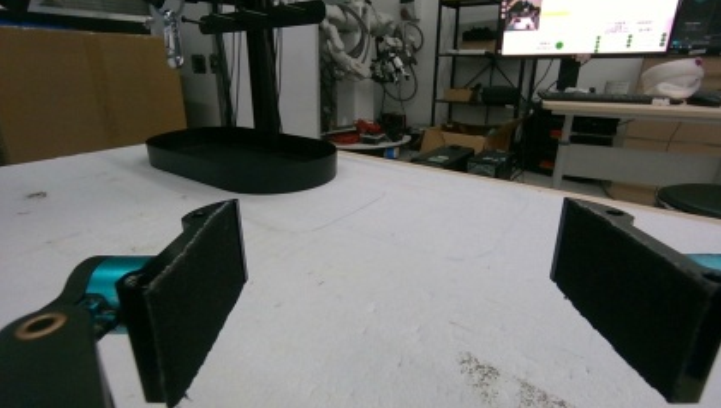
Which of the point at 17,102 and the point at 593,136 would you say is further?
the point at 593,136

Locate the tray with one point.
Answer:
(245, 162)

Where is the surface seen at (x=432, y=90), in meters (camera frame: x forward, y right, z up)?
(2.939, 0.567, 0.900)

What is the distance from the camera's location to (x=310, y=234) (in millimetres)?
306

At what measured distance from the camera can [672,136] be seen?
6.647ft

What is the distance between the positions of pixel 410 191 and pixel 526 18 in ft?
4.85

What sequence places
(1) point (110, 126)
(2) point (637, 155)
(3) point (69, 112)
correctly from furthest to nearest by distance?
(2) point (637, 155), (1) point (110, 126), (3) point (69, 112)

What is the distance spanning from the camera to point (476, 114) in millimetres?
2788

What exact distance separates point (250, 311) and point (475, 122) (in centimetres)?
284.4

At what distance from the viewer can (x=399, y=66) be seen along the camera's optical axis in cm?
262.9

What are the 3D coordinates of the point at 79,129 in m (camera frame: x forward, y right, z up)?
(1.152, -0.882, 0.234)

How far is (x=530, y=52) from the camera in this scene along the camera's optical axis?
1551 mm

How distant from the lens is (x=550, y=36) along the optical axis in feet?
4.94

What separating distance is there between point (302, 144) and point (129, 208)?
23.6 cm

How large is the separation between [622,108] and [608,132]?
3.642 ft

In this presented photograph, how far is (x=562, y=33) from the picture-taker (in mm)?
1487

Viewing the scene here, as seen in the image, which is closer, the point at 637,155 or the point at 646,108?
the point at 646,108

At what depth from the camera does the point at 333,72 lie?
240.7cm
